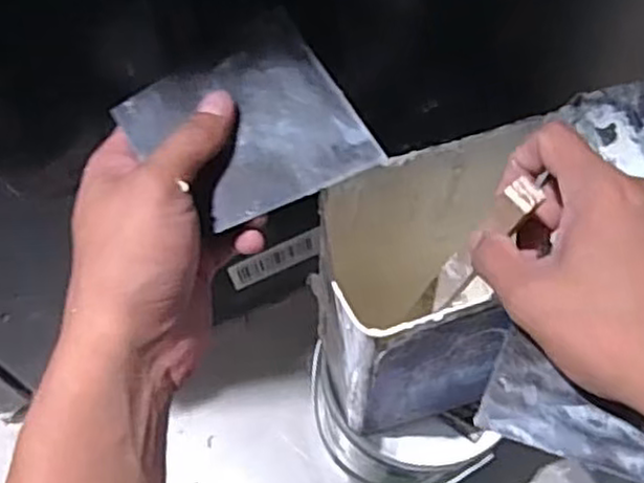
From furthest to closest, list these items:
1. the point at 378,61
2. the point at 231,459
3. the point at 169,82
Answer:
the point at 231,459, the point at 378,61, the point at 169,82

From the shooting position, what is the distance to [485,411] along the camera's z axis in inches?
12.85

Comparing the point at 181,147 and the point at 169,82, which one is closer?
the point at 181,147

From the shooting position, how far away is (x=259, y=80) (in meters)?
0.357

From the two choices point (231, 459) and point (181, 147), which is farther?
point (231, 459)

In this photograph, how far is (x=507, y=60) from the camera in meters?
0.648

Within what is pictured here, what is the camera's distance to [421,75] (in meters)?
0.649

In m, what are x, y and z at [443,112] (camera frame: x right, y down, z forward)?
(0.108, -0.115, 0.661)

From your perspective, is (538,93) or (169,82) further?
(538,93)

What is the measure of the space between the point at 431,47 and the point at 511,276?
0.360m

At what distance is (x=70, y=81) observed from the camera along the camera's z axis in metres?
0.474

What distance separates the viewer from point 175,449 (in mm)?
803

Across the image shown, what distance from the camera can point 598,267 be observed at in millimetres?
313

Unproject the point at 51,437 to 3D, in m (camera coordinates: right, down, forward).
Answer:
(-0.101, 0.073, 0.280)

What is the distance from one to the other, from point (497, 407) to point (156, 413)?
0.146 m

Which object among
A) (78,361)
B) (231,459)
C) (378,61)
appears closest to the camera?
(78,361)

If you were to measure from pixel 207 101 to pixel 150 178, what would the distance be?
58 millimetres

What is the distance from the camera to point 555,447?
1.070 feet

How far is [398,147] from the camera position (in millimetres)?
655

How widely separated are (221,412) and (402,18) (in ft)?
1.529

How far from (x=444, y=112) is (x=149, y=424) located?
1.454ft

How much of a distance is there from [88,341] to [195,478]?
1.820ft

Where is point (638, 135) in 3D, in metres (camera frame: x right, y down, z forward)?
(0.181, -0.061, 0.427)
